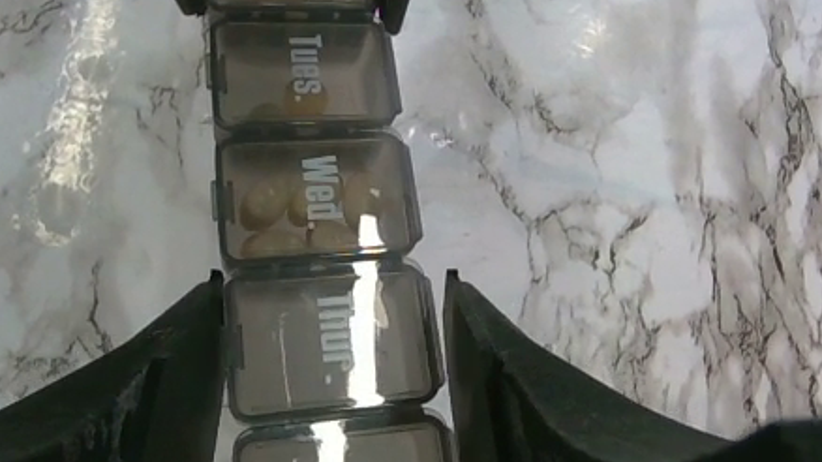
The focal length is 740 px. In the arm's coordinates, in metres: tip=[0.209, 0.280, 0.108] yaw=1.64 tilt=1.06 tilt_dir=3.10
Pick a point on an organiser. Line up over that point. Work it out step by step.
Organiser: at (333, 340)
Where the gripper would land: (335, 302)
Offset right in the image ≈ -0.003 m
Offset up in the image ≈ -0.008 m
Image right, in the arm's axes = (cos(yaw), sin(yaw)) = (cos(1.64), sin(1.64)) = (-0.069, 0.998)
Image up, in the arm's axes = (-sin(yaw), cos(yaw)) = (-0.998, -0.069)
Move = offset right × image right + offset up × image up = -0.003 × (-0.069, 0.998) + (-0.008) × (-0.998, -0.069) = (0.008, -0.002) m
Goal = tip + move = (0.209, 0.280) + (0.008, -0.002) = (0.217, 0.278) m
Distance to move = √(0.008² + (-0.002)²) = 0.008 m
Already lined up (within 0.02 m)? 0.008 < 0.02, so yes
